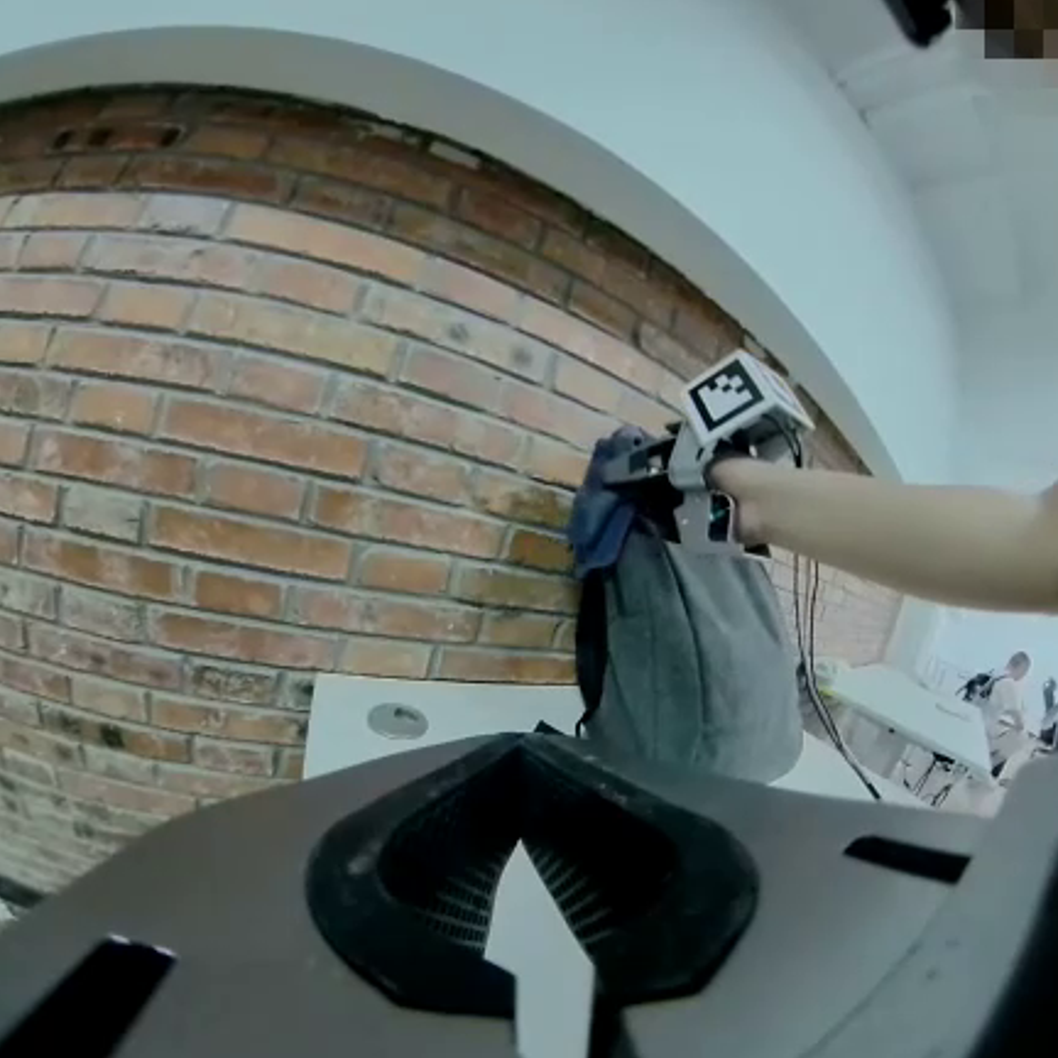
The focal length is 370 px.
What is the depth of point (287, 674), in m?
0.402
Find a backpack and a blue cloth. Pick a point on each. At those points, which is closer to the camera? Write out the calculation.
Backpack: pixel (686, 669), depth ≈ 30.8 cm
Blue cloth: pixel (606, 513), depth ≈ 38.4 cm
Depths: 30.8 < 38.4
Closer to the camera: backpack
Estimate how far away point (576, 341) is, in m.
0.454
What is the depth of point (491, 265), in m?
0.387
